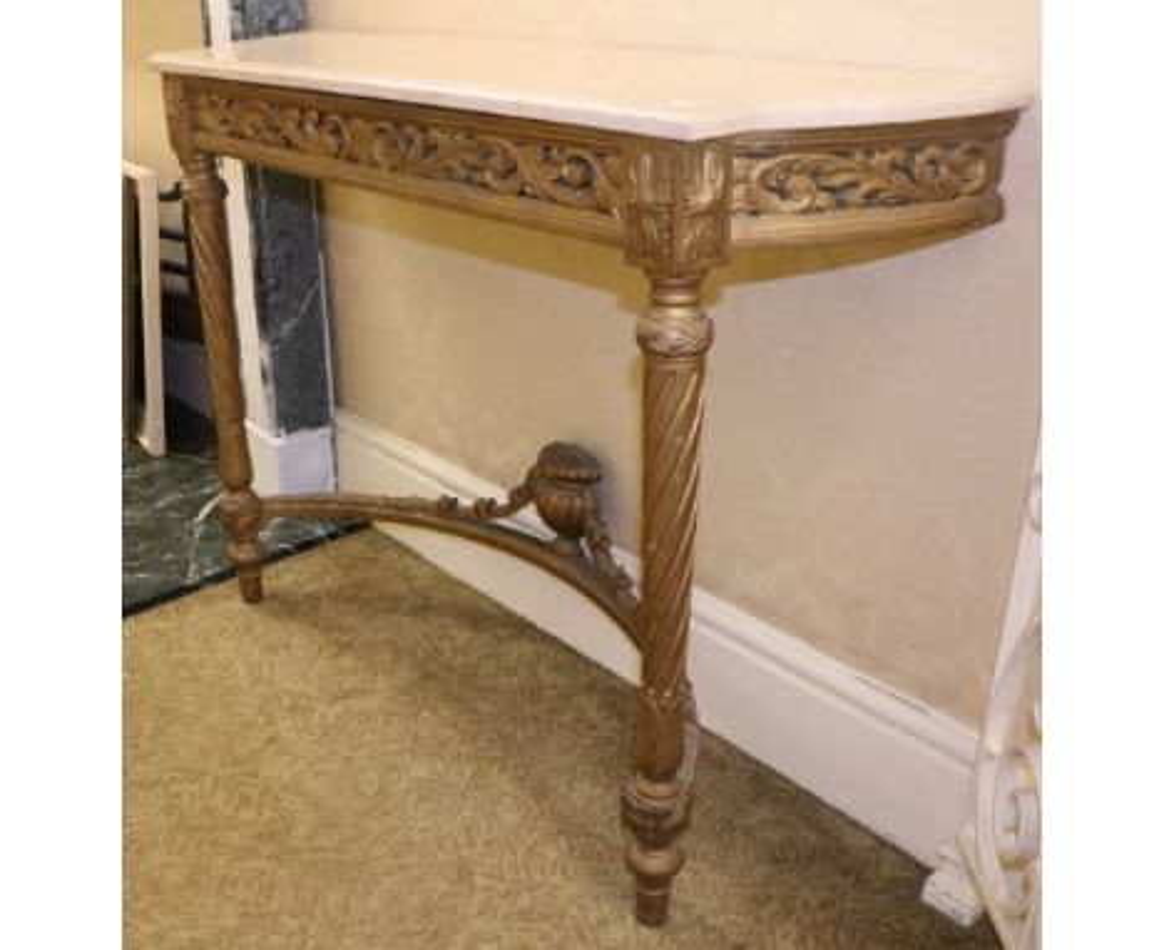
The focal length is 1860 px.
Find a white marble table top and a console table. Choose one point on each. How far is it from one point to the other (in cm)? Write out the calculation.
White marble table top: pixel (605, 85), depth ≈ 237.2 cm
Console table: pixel (615, 190), depth ≈ 224.2 cm
Offset across the image ≈ 15.4 cm
Depth offset = 237.2 − 224.2 = 13.0 cm
Distance = √(offset across the image² + depth offset²) = √(15.4² + 13.0²) = 20.2 cm
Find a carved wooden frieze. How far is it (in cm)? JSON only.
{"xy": [615, 167], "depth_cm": 223.0}
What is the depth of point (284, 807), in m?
2.89
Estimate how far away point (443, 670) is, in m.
3.30
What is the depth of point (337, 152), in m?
2.69
